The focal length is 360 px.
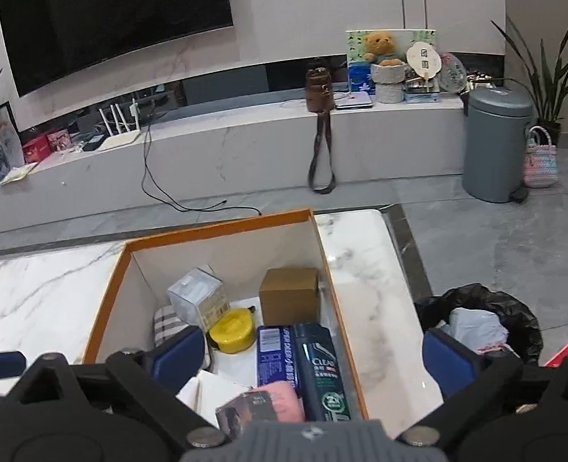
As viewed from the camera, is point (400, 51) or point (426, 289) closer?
point (426, 289)

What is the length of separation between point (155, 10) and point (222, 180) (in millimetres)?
792

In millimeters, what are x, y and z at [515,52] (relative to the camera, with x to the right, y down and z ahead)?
(1030, -830, 1278)

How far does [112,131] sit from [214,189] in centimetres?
61.3

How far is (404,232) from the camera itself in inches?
45.44

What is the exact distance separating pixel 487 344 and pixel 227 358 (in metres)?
0.375

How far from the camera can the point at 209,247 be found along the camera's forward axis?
1.300 ft

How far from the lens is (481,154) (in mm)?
1153

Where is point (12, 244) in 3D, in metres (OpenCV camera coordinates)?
(-1.502, 0.061, 1.602)

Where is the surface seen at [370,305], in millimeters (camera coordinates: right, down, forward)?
(99, 87, 411)

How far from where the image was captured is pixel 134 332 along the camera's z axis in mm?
363

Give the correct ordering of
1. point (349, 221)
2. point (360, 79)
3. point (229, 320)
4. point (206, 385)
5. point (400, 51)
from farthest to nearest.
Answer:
point (360, 79) > point (400, 51) > point (349, 221) > point (229, 320) > point (206, 385)

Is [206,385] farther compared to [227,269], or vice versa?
[227,269]

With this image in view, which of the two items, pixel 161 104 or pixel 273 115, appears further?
pixel 161 104

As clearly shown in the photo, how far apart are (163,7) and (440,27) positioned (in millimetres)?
1154

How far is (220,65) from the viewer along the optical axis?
1.469m

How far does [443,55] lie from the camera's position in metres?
1.330

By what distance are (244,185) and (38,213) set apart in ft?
3.869

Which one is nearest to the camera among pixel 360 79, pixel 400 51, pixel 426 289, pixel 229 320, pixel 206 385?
pixel 206 385

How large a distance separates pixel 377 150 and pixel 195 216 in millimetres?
773

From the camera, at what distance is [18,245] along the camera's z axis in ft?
5.164

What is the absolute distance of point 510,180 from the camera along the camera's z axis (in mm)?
1150

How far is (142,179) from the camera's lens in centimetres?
151.8
